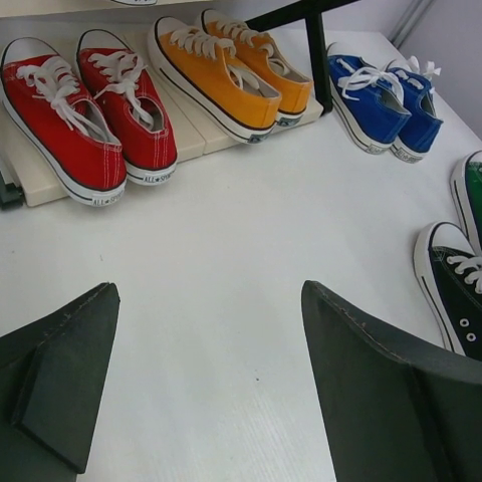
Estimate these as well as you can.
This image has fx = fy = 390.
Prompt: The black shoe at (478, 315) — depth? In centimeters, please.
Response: Roughly 43.4cm from the viewpoint.

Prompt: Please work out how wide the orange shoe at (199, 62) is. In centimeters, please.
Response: 8.0cm wide.

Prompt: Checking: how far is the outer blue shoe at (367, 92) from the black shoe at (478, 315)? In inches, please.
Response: Looks like 14.8in.

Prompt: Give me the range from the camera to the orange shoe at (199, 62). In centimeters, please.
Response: The camera is 51.6cm from the orange shoe at (199, 62).

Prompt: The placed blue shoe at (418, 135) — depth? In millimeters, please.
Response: I'd estimate 608mm.

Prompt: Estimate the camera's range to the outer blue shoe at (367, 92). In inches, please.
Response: Roughly 24.6in.

